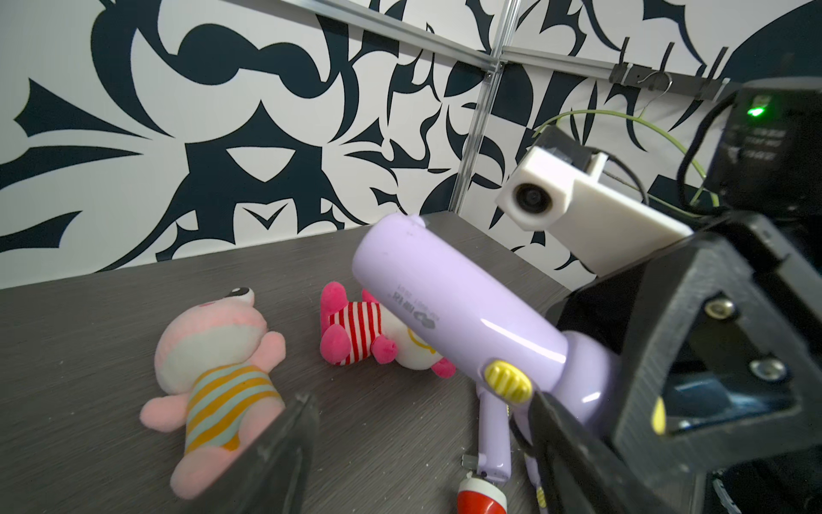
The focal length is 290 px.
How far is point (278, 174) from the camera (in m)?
0.569
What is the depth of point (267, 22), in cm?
45.4
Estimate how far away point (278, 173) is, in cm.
56.8
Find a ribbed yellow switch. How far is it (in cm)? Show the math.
Location: (509, 382)
Opposite edges: (499, 395), (518, 369)
Size in the image = sqrt((518 - 499)**2 + (395 - 369)**2) = 32 px
Real size ~ 1.2 cm
Depth = focal length * real size / size in the image = 290 * 1.2 / 32 = 10.9 cm
